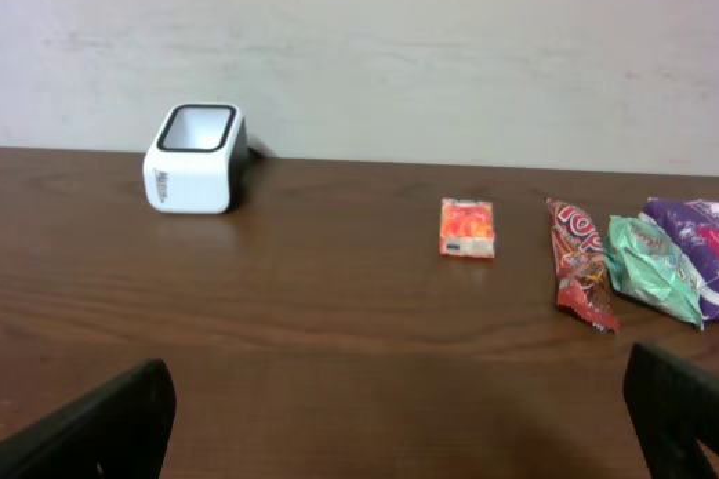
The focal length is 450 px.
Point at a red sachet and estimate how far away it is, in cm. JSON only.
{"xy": [581, 272], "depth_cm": 37.5}
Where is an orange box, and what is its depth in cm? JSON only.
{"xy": [468, 217], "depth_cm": 43.8}
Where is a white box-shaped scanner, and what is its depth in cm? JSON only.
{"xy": [198, 152], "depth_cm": 45.6}
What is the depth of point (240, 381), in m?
0.29
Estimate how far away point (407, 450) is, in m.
0.26
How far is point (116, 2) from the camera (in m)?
0.52
